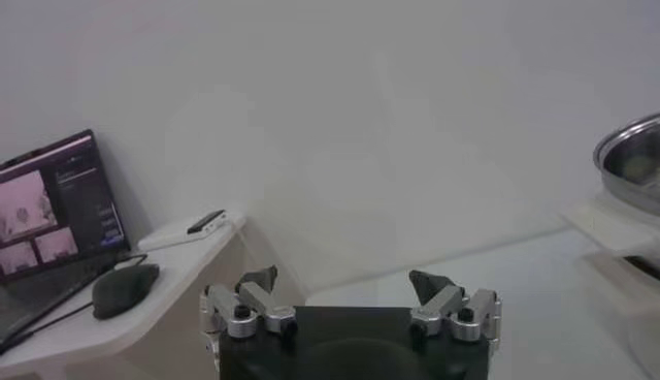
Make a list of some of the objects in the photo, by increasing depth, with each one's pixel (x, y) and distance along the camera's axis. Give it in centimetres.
1. stainless steel pot: [627, 159], 33.9 cm
2. black computer mouse: [117, 291], 40.5 cm
3. white power bank: [176, 232], 61.4 cm
4. black laptop: [61, 227], 69.2 cm

